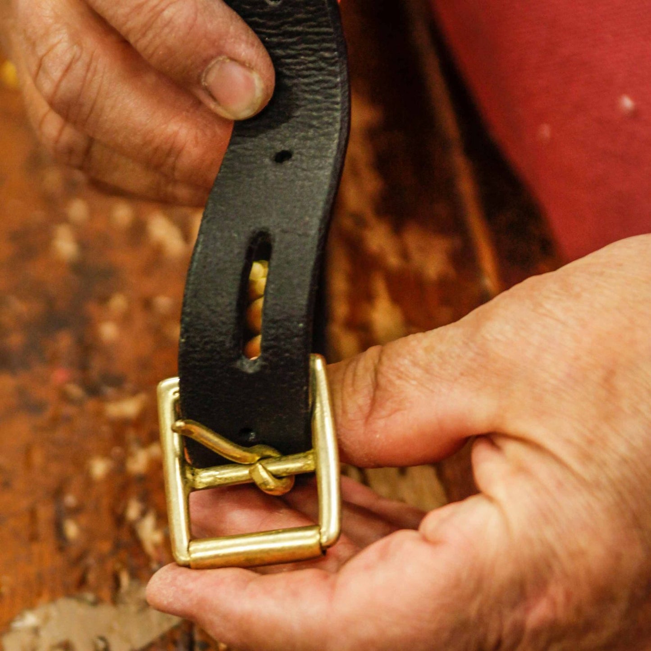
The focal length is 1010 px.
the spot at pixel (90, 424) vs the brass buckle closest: brass buckle
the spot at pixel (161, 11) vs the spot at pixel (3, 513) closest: spot at pixel (161, 11)
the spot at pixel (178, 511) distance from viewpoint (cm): 28.9
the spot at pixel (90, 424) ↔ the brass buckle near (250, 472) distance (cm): 13.5
